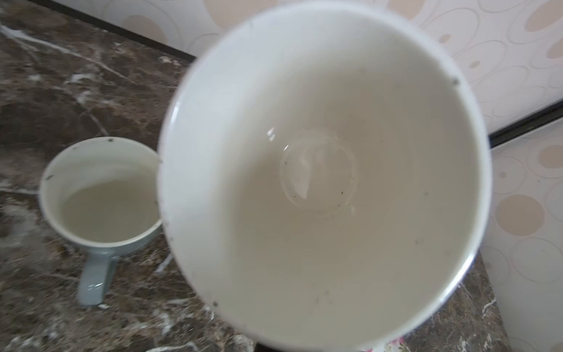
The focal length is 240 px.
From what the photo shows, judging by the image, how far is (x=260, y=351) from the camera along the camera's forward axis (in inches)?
2.79

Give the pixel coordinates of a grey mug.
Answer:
(104,194)

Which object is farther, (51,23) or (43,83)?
(51,23)

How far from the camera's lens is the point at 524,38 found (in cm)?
42.2

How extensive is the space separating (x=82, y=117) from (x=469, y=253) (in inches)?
14.68

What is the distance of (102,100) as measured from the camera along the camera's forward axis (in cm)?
31.6

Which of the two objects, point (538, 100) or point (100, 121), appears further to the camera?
point (538, 100)

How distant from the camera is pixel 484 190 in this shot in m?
0.06

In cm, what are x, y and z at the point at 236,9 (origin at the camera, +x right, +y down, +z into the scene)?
(-6.4, -22.7, 37.4)

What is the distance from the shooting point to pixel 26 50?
29.9 cm

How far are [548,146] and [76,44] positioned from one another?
97.8cm

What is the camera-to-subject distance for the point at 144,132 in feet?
1.07

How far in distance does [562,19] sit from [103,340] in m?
0.77

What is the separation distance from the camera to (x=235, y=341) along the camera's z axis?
0.28 meters

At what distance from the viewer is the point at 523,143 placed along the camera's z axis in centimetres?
63.0

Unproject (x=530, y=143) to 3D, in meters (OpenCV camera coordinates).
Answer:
(0.676, -0.082, 0.617)

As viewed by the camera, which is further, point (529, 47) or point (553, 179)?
point (553, 179)

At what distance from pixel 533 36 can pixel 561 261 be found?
1.625 feet
